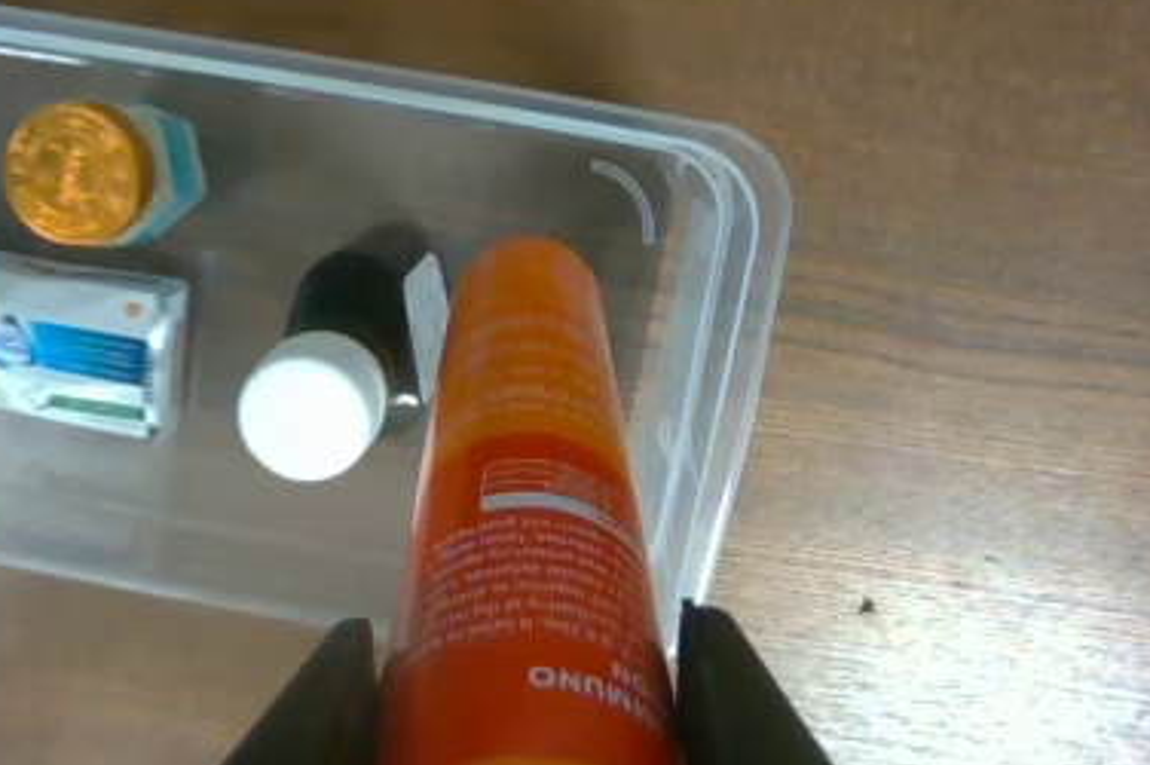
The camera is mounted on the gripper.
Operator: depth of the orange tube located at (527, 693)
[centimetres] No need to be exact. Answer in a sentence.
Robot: The distance from the camera to the orange tube located at (527, 693) is 8 centimetres.
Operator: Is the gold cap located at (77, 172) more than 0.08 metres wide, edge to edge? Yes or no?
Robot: no
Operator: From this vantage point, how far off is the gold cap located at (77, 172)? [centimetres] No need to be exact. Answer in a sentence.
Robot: From the viewpoint of this photo, the gold cap located at (77, 172) is 27 centimetres away.
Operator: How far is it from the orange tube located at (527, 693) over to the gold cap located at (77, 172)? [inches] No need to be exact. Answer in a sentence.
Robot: The actual distance between the orange tube located at (527, 693) and the gold cap located at (77, 172) is close to 9 inches.
